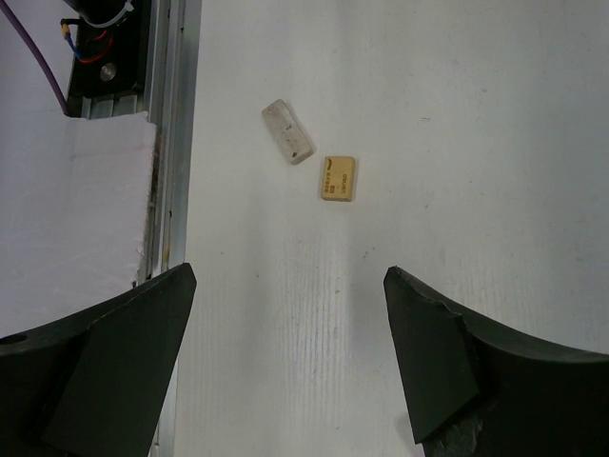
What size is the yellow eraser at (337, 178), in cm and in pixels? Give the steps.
Actual size ≈ 3.3 cm
Edges: (336, 200), (340, 156)
Size in the image = √((340 − 336)² + (200 − 156)²) = 44 px
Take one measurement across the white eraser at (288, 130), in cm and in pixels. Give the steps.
Actual size ≈ 2.1 cm
Edges: (275, 139), (298, 125)
Size in the image = √((298 − 275)² + (139 − 125)²) = 27 px
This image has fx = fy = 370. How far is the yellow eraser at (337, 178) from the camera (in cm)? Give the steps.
Depth = focal length × actual size / size in the image = 370 × 3.3 / 44 = 27.8 cm
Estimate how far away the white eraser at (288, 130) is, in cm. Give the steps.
Depth = focal length × actual size / size in the image = 370 × 2.1 / 27 = 28.8 cm
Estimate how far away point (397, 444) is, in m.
0.25
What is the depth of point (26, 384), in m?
0.06
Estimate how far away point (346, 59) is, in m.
0.30
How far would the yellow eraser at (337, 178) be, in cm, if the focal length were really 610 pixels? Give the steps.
Depth = focal length × actual size / size in the image = 610 × 3.3 / 44 = 45.8 cm
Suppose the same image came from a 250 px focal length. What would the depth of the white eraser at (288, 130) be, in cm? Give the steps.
Depth = focal length × actual size / size in the image = 250 × 2.1 / 27 = 19.4 cm
